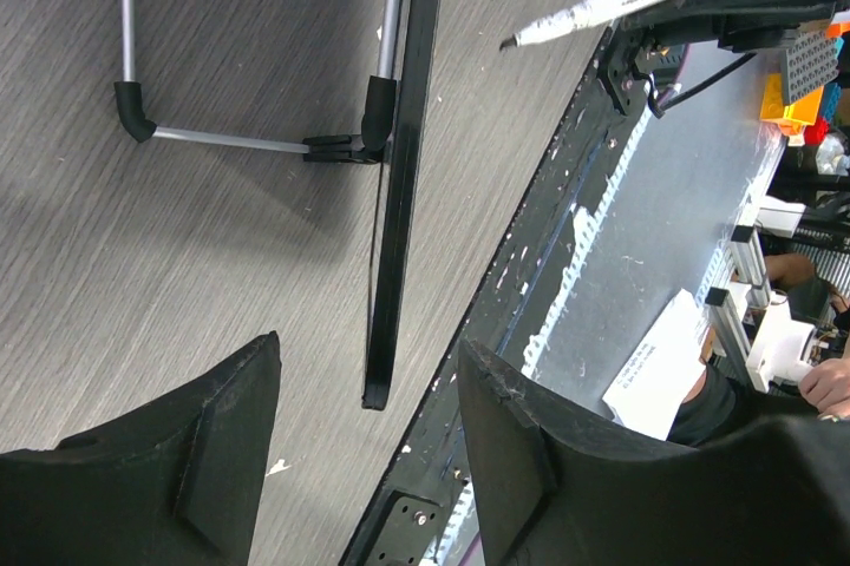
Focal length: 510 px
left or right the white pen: right
